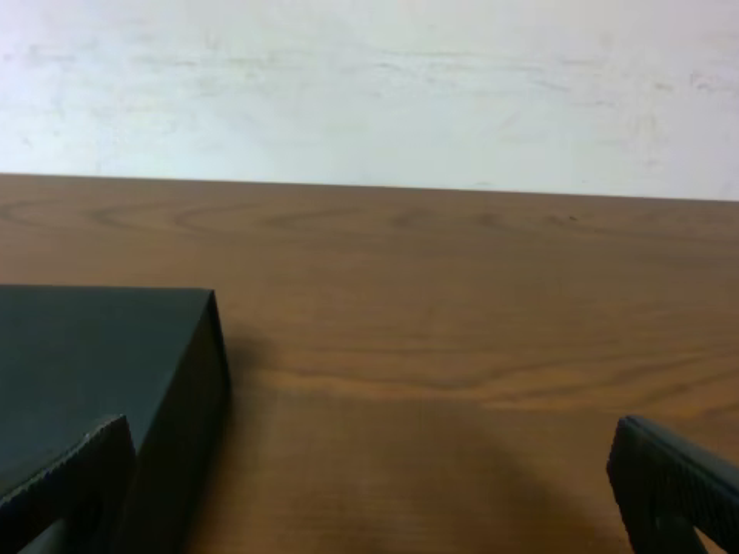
Of the surface at [6, 136] and the surface at [273, 476], the shallower in depth is the surface at [273, 476].
The direct distance between the surface at [692, 485] and the surface at [713, 363] works out to 35.7cm.
In the real scene, the surface at [519, 93] and the surface at [6, 136] are separated by 60.5cm, point to point.
When the surface at [713, 363] and the surface at [31, 483] are compared by camera distance, the farther is the surface at [713, 363].
The range from the camera to the surface at [692, 485] is 7.2cm.
The surface at [273, 476] and the surface at [31, 483] sit about 22.7cm from each other.
